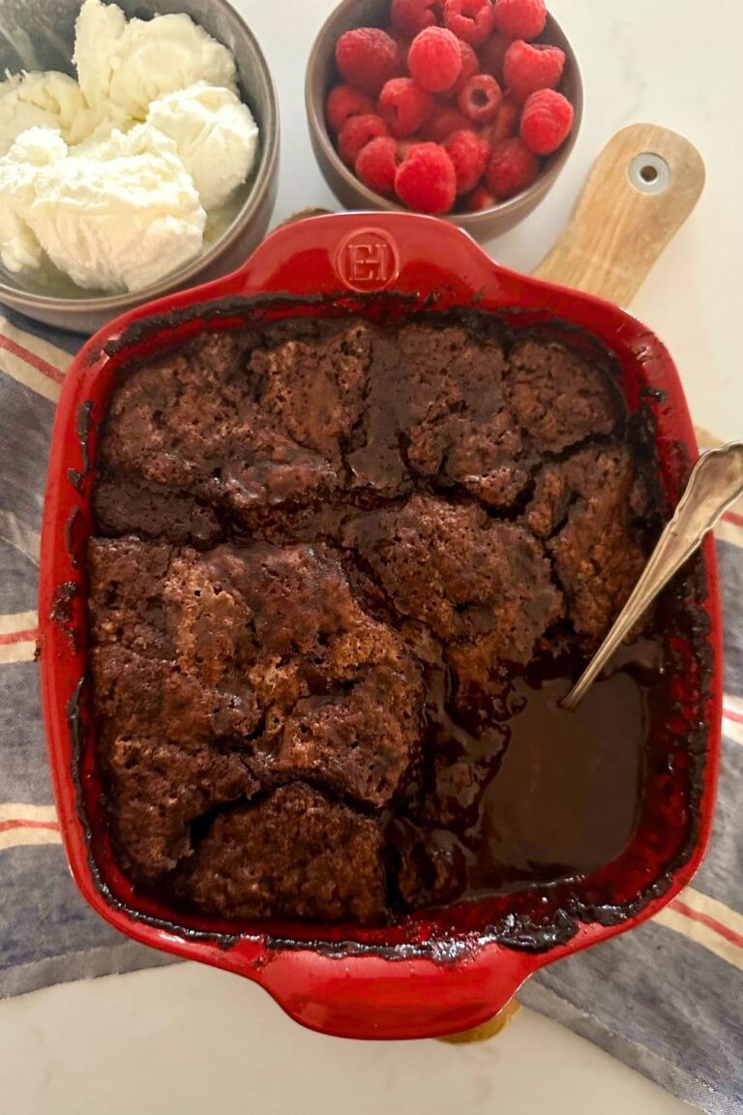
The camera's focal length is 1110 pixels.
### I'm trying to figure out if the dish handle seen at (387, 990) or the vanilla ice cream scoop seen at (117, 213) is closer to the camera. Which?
dish handle

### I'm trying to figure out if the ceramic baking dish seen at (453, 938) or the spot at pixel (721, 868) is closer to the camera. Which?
ceramic baking dish seen at (453, 938)

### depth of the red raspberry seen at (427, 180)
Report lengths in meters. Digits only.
0.412

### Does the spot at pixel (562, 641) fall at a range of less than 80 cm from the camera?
yes

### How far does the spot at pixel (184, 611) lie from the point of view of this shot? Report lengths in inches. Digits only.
15.2

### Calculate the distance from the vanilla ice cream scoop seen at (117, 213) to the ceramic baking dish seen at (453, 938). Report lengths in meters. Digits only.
0.283

